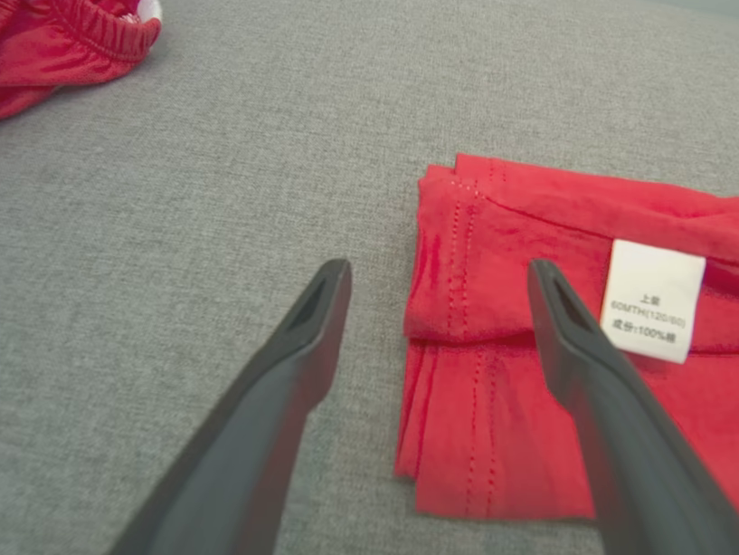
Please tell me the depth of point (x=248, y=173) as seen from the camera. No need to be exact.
17 centimetres, roughly.
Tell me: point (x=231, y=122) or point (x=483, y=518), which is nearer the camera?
Should be point (x=483, y=518).
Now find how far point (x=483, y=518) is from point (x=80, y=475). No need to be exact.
10 centimetres or so.
